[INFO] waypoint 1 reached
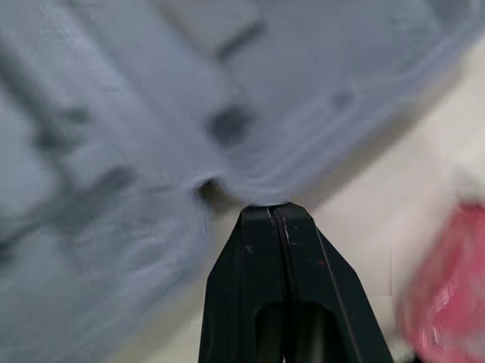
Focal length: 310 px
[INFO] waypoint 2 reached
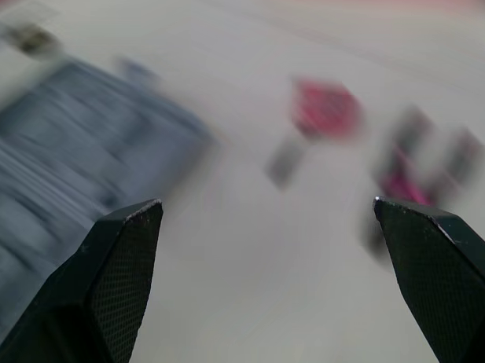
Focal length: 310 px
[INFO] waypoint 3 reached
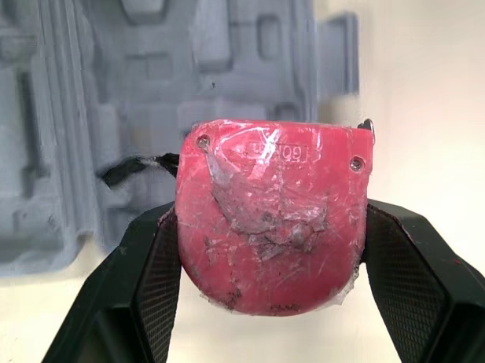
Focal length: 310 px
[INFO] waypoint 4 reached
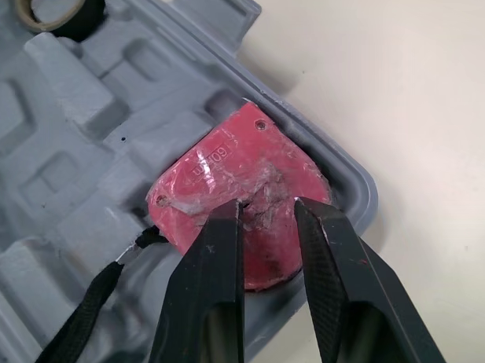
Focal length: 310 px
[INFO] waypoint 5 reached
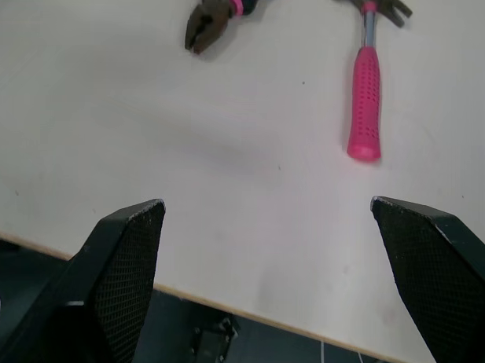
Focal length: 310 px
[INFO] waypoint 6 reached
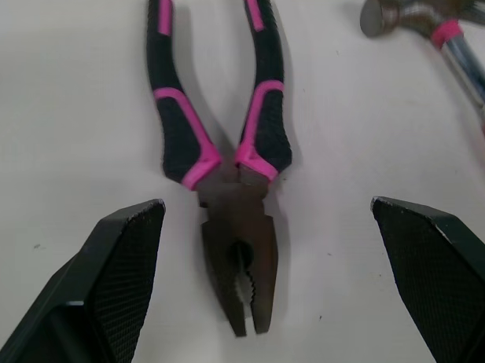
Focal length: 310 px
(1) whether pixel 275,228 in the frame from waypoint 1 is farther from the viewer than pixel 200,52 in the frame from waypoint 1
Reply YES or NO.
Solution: NO
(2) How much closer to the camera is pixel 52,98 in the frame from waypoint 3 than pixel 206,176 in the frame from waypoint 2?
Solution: 11cm
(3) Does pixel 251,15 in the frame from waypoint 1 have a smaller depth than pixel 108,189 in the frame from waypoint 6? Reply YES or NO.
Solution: YES
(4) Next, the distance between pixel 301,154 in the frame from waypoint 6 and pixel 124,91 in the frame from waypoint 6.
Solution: 9cm
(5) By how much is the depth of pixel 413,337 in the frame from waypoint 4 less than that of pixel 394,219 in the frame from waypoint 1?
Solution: 6cm
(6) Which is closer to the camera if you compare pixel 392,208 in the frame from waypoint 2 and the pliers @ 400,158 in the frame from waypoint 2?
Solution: pixel 392,208 in the frame from waypoint 2
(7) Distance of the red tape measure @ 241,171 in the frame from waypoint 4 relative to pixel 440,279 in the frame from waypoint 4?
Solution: 8cm
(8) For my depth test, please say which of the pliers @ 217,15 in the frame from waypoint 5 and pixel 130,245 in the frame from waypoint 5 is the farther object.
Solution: the pliers @ 217,15 in the frame from waypoint 5
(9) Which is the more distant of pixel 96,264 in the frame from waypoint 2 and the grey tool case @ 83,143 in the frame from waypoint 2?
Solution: the grey tool case @ 83,143 in the frame from waypoint 2
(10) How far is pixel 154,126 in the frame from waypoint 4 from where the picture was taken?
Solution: 13cm
